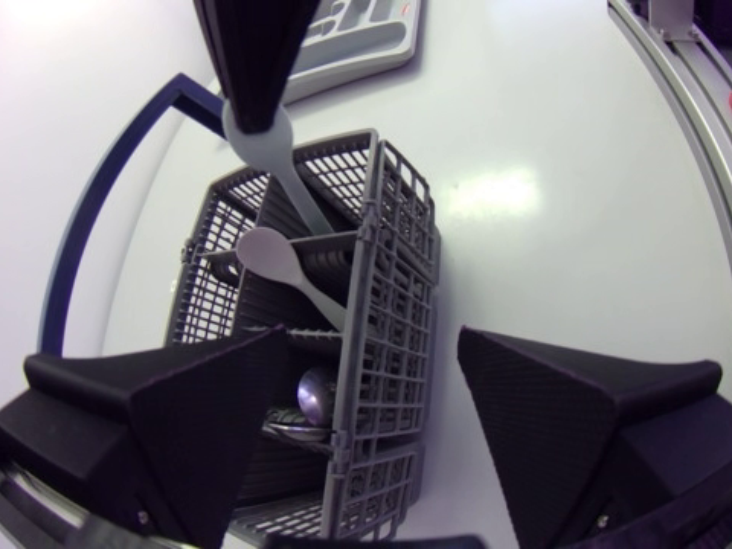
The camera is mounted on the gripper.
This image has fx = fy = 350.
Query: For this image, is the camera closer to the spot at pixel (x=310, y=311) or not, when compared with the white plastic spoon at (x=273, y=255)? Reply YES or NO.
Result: NO.
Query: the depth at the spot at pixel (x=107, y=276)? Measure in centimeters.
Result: Approx. 56.8 cm.
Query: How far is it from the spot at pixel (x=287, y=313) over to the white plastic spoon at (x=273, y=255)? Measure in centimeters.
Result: Approx. 4.0 cm.
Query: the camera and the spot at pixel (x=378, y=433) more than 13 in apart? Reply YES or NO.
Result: NO.
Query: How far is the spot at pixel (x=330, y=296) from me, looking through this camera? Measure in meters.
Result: Approx. 0.221 m.
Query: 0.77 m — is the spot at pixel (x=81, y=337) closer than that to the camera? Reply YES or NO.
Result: YES.
